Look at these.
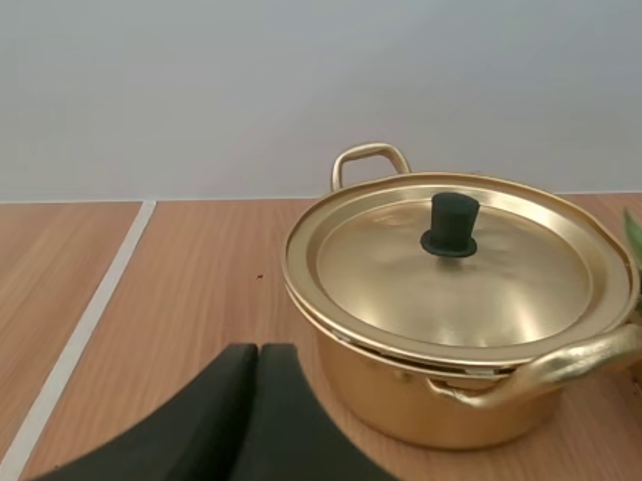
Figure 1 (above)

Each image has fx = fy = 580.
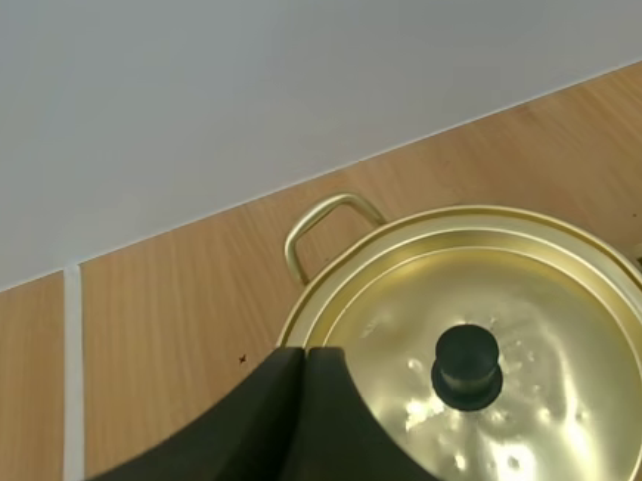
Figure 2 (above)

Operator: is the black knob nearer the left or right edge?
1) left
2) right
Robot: 2) right
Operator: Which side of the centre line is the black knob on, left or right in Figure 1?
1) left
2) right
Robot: 2) right
